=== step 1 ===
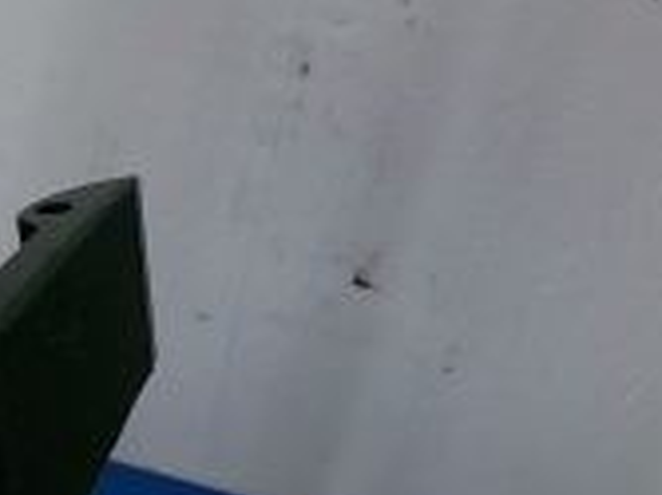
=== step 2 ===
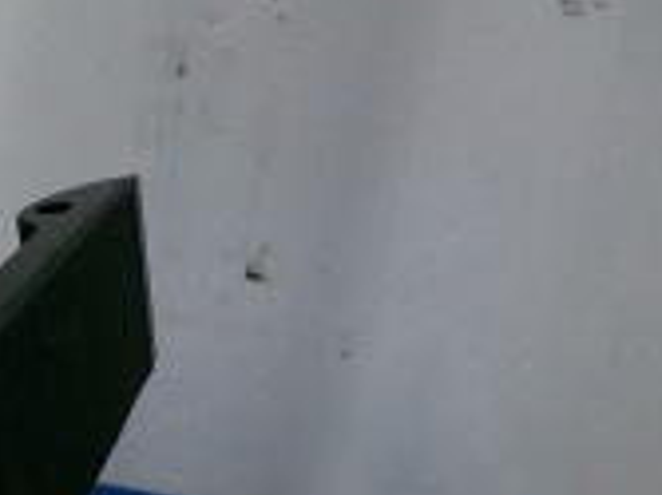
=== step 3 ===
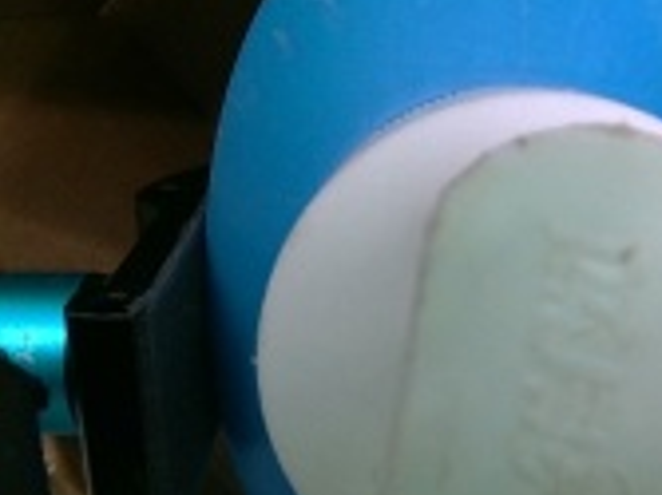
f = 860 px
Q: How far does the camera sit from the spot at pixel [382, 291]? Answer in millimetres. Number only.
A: 65
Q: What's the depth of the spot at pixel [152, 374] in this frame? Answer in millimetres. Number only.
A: 79
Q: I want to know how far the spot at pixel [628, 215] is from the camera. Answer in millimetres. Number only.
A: 61
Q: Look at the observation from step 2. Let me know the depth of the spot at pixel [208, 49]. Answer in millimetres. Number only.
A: 301
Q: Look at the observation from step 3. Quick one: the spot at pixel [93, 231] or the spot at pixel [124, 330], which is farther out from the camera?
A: spot at pixel [93, 231]
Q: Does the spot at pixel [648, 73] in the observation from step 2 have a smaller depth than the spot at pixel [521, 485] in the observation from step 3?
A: no
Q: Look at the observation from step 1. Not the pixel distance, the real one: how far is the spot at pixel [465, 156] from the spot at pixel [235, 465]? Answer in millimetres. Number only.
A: 136
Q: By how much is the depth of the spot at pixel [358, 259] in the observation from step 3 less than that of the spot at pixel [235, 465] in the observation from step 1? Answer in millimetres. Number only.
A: 246
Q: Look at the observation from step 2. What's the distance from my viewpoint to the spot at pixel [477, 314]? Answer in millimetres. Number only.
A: 303
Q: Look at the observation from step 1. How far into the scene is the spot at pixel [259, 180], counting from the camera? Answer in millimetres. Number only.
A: 302
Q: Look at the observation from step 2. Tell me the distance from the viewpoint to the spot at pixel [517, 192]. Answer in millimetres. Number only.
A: 297
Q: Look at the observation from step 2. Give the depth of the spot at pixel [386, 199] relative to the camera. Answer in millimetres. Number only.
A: 301
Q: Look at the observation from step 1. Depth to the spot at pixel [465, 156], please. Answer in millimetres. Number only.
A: 293
